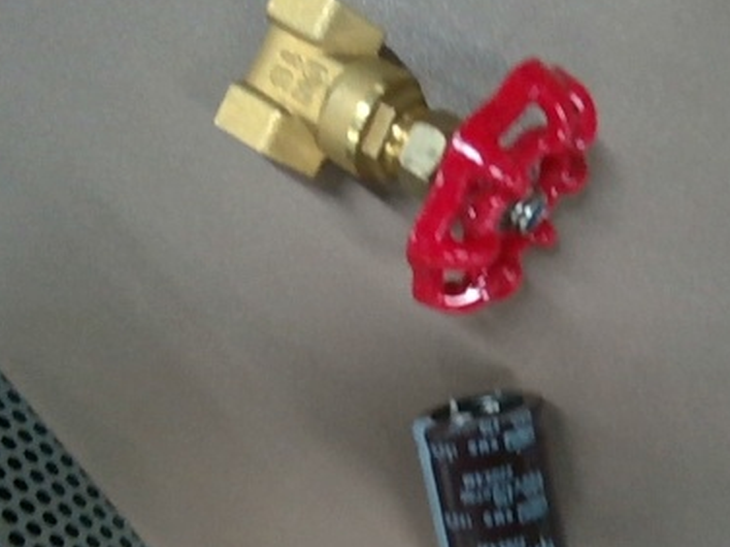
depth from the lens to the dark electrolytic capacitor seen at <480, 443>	161 millimeters
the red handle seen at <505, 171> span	49 millimeters
